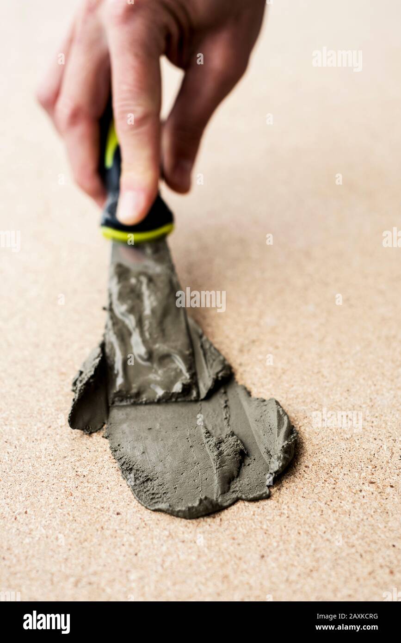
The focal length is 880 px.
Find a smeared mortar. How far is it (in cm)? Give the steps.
Position in the image: (175, 400)
Opposite edges: (111, 265), (232, 503)
Size in the image = sqrt((232 - 111)^2 + (503 - 265)^2) = 267 px
Real size: about 9.5 cm
Distance = focal length * real size / size in the image = 880 * 9.5 / 267 = 31.3 cm
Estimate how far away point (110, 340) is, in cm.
33.0
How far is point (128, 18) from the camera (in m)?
0.342
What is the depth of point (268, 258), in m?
0.393
